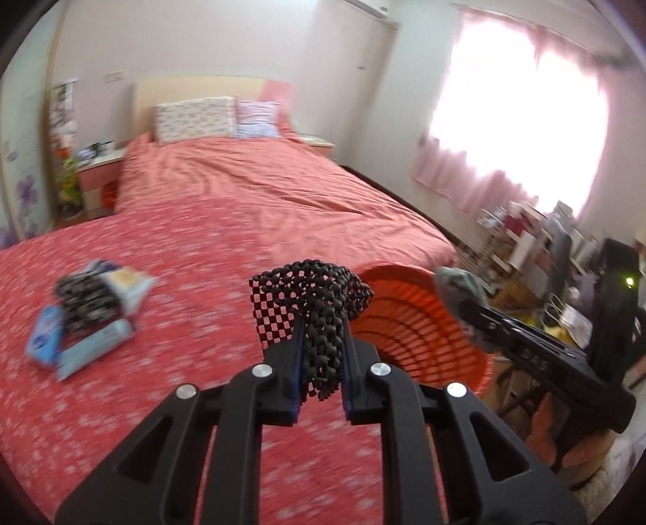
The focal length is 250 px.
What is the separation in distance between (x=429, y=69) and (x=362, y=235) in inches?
93.69

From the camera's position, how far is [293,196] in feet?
3.658

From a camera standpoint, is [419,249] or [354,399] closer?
[354,399]

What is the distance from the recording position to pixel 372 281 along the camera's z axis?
41.2cm

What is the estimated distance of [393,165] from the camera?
102.82 inches

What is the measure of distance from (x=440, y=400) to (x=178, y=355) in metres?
0.225

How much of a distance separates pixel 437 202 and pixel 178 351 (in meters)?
2.612

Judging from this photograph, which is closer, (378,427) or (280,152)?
(378,427)

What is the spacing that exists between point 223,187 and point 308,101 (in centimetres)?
183.4

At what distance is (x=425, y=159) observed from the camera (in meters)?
2.243

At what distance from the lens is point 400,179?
260.2cm

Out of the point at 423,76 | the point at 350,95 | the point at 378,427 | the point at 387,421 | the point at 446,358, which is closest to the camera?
the point at 387,421

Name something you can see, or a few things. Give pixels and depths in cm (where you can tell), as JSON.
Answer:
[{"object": "bed", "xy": [251, 190], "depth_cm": 108.2}, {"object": "orange basket", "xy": [408, 319], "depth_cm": 46.7}, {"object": "red flowered cloth", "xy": [181, 251], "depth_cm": 31.0}, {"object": "black mesh mat", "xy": [315, 298]}]

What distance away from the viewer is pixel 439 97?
187.5 centimetres

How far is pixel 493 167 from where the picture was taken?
168.0 cm

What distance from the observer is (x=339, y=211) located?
43.69 inches

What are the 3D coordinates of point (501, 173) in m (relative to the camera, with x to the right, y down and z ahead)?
(1.539, -0.773, 1.618)

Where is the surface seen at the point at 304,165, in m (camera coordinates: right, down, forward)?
(-0.108, -0.639, 1.529)
